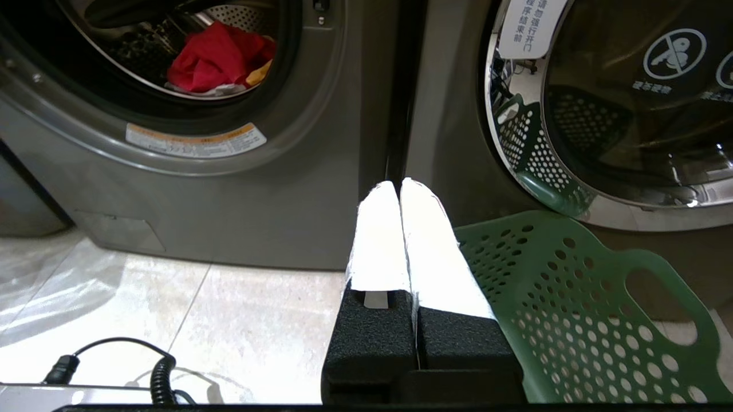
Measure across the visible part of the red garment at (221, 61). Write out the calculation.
Actual size ≈ 11.0 cm
Opposite edges: (212, 88), (233, 27)
Size in the image = √((233 - 212)² + (88 - 27)²) = 65 px
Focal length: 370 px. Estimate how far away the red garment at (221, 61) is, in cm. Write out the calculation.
Depth = focal length · actual size / size in the image = 370 · 11.0 / 65 = 62.6 cm
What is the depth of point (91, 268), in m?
0.82
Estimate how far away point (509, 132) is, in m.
0.47
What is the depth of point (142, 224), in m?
0.74
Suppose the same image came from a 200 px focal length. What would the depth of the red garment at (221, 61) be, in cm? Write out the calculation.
Depth = focal length · actual size / size in the image = 200 · 11.0 / 65 = 33.8 cm
